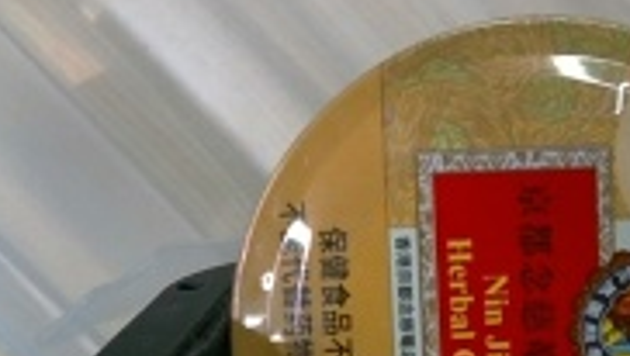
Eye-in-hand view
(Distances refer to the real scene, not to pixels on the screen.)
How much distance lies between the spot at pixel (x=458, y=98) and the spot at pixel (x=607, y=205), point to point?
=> 1.9 centimeters
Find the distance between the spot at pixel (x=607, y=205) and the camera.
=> 7.4 centimeters
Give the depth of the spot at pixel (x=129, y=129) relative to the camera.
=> 21.9 centimeters
